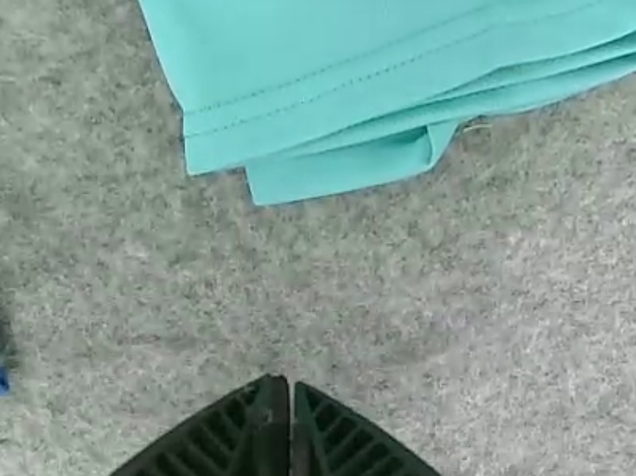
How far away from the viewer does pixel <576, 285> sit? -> 9.3 in.
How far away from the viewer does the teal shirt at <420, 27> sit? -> 7.6 in.
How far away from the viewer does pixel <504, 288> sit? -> 9.4 in.
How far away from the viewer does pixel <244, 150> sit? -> 7.9 in.
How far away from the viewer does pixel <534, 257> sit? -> 9.3 in.
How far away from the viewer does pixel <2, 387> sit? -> 9.4 in.
